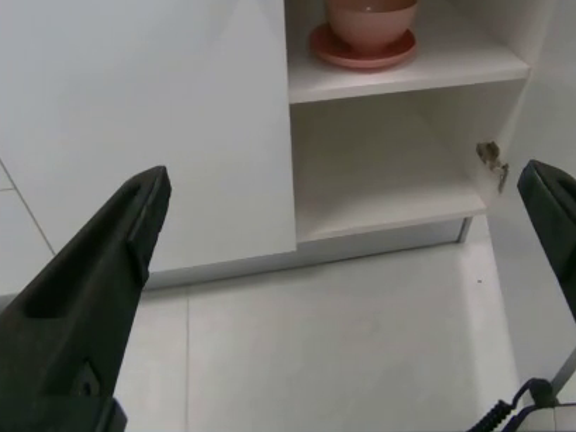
<question>From the camera, how far is the spot at (323, 94)?
A) 14.0in
B) 86.7in
C) 47.2in
D) 25.7in</question>
<answer>D)</answer>
<question>Depth to the spot at (261, 331), please.
A) 33.0in
B) 50.9in
C) 78.5in
D) 21.4in</question>
<answer>A)</answer>
<question>Is the spot at (188, 104) in front of the hinge seen at (490, 159), as seen from the camera?
A) Yes
B) No</question>
<answer>A)</answer>
<question>Can you tell if the spot at (531, 48) is more than 20in away from the camera?
A) Yes
B) No</question>
<answer>A)</answer>
<question>Range to the spot at (509, 96)?
A) 28.9in
B) 6.0in
C) 17.1in
D) 10.1in</question>
<answer>A)</answer>
<question>distance from camera to the spot at (497, 86)?
A) 29.9in
B) 20.5in
C) 43.6in</question>
<answer>A)</answer>
